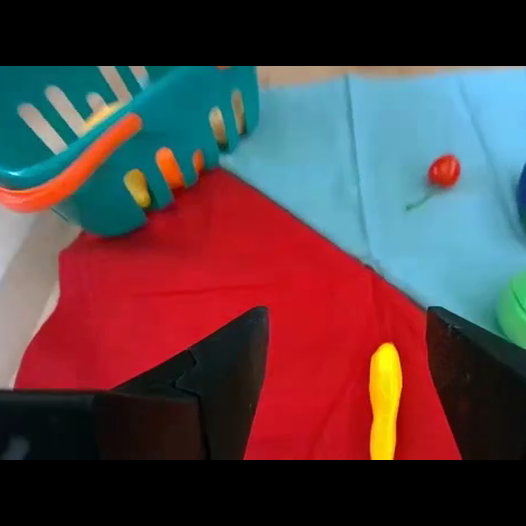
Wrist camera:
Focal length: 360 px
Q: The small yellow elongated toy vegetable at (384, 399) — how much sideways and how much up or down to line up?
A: 28 millimeters right / 80 millimeters down
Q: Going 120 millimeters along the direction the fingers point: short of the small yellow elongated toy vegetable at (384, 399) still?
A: No
